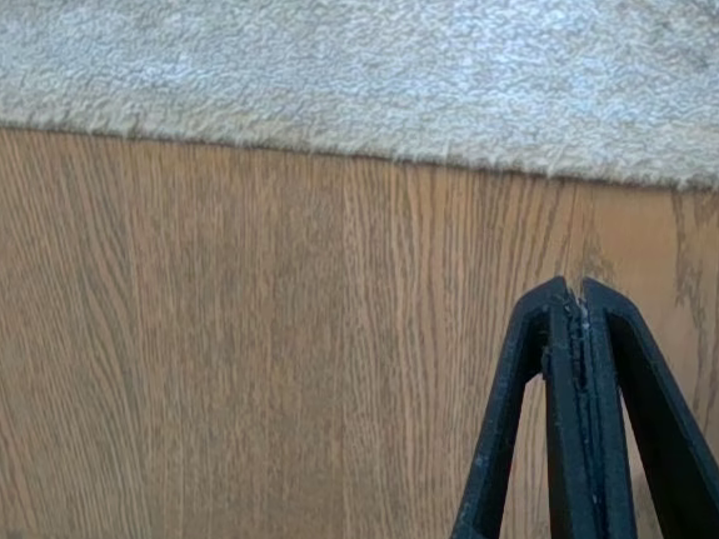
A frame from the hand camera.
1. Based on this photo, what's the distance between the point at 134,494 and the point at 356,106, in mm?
The distance is about 309 millimetres.
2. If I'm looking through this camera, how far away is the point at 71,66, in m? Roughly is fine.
It's roughly 0.47 metres from the lens.
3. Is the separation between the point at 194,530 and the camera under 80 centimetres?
Yes
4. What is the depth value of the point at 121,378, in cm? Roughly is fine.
It's about 54 centimetres away.
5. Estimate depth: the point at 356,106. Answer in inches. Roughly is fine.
17 inches, roughly.
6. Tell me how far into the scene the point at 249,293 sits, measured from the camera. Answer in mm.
It's roughly 500 millimetres from the lens.
